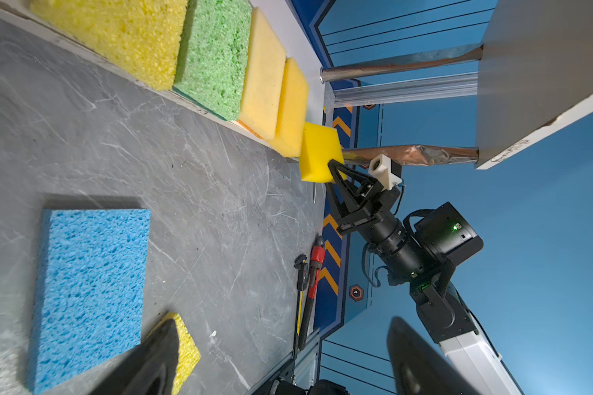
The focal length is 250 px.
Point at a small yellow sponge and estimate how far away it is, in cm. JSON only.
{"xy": [321, 144], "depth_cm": 39.8}
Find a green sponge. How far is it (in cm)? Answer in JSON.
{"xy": [216, 28], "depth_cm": 21.9}
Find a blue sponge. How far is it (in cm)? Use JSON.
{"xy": [94, 244], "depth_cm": 20.1}
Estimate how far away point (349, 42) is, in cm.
67.6
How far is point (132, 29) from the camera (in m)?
0.15
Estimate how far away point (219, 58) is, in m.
0.22
